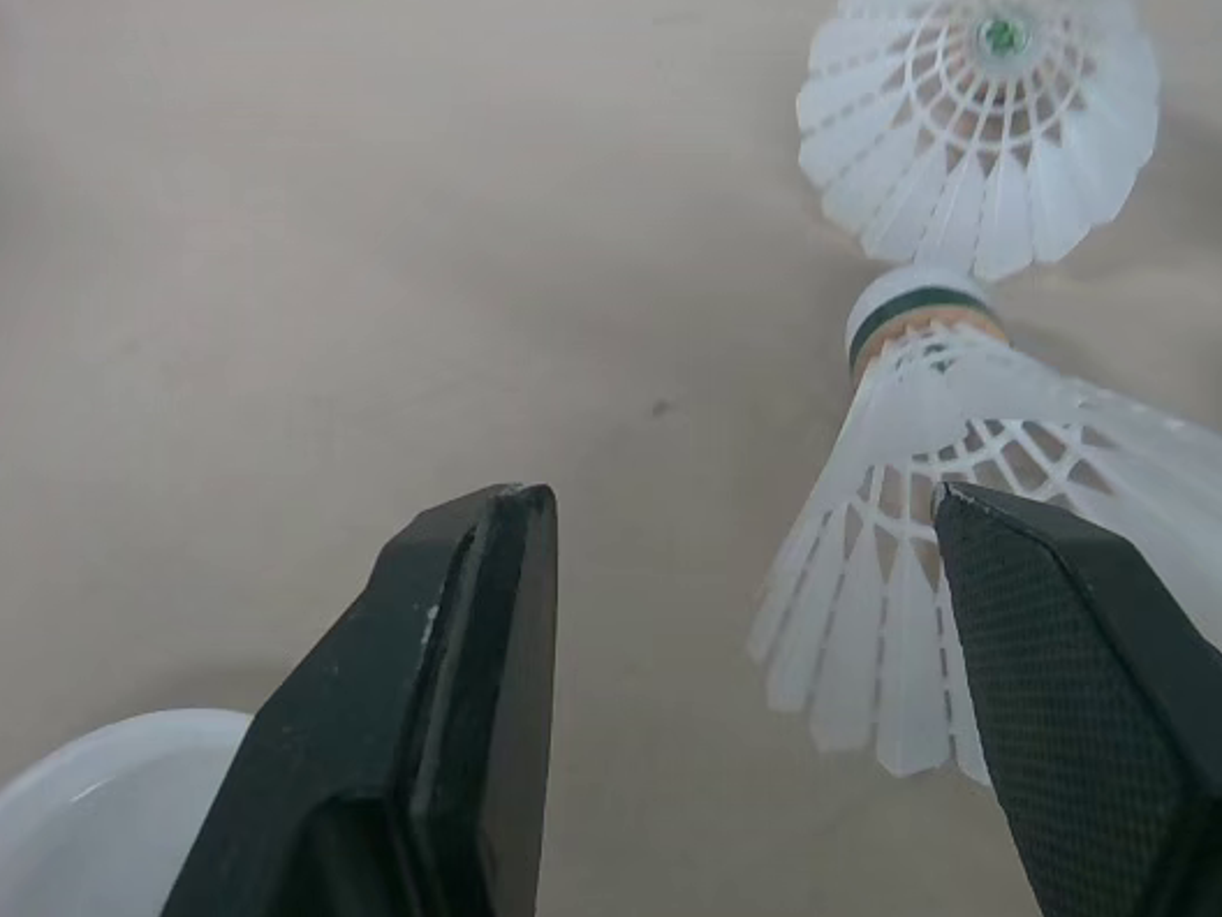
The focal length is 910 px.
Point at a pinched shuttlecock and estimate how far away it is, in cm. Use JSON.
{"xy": [980, 96], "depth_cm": 16.5}
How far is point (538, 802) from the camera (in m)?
0.077
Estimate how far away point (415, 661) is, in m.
0.064
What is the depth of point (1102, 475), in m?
0.133
